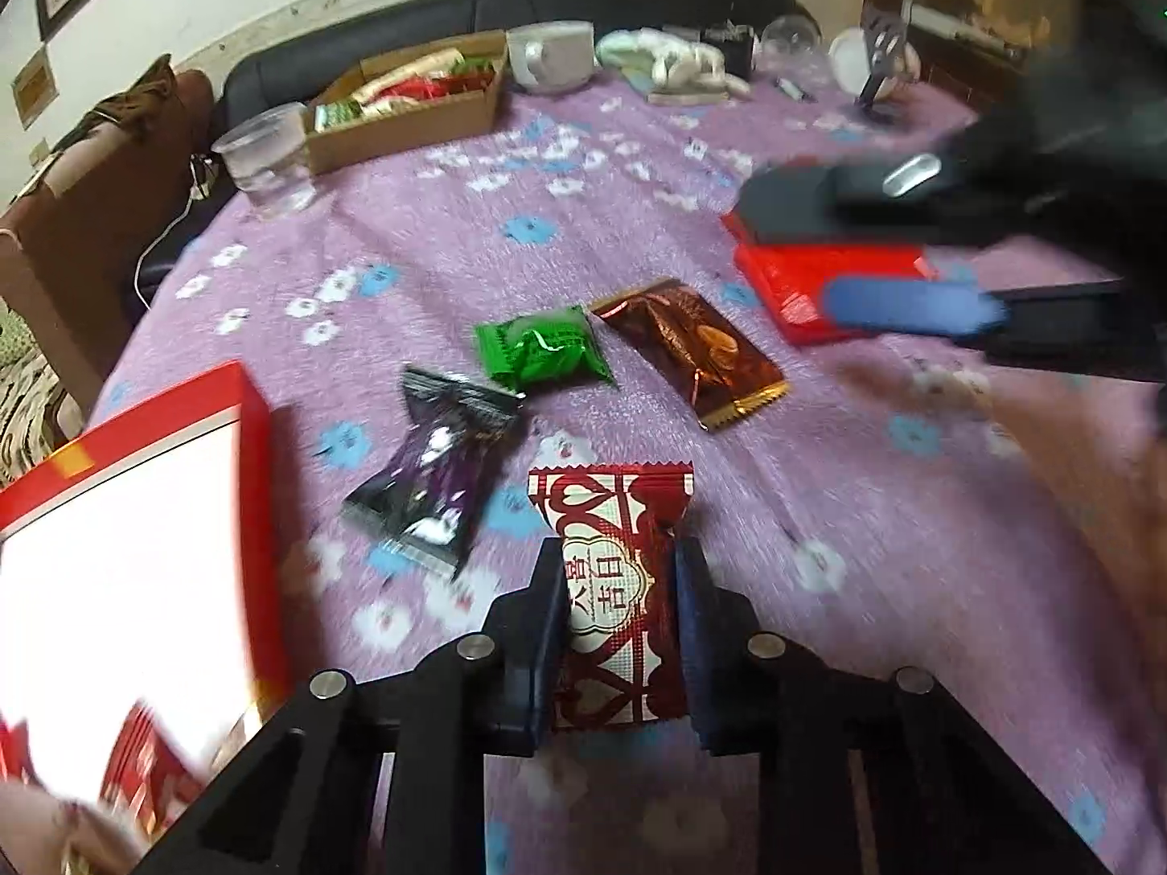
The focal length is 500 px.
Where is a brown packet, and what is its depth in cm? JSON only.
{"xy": [695, 346], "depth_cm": 17.2}
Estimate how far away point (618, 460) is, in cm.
15.8
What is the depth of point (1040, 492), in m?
0.14
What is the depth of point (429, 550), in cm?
13.7
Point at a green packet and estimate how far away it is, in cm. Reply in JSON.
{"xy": [543, 346], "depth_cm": 16.6}
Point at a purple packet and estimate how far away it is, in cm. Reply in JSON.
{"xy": [438, 467], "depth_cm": 14.2}
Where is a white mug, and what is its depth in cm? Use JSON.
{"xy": [556, 58], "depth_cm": 35.5}
